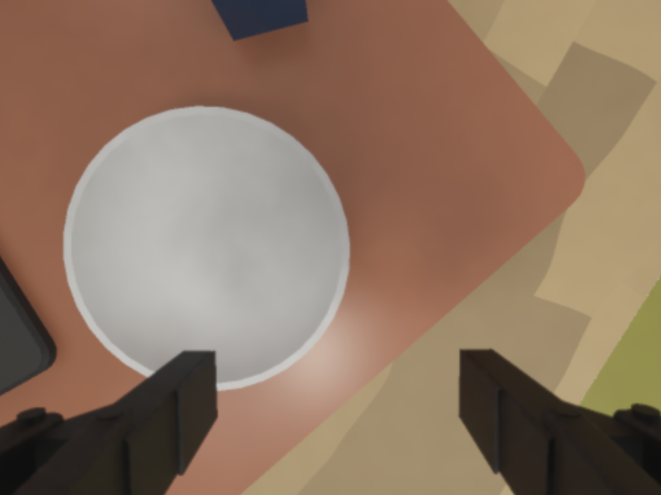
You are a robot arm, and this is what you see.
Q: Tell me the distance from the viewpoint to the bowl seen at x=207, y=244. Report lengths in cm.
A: 17.3 centimetres, roughly.
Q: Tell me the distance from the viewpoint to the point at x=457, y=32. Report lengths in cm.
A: 17.0 centimetres, roughly.
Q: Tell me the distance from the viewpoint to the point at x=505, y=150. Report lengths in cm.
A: 17.4 centimetres, roughly.
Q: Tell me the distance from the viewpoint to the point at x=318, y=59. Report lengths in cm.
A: 17.1 centimetres, roughly.
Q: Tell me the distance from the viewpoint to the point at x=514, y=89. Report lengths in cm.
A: 17.2 centimetres, roughly.
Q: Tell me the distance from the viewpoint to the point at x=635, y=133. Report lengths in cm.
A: 17.3 centimetres, roughly.
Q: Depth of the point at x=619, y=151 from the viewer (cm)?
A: Close to 17.4 centimetres.
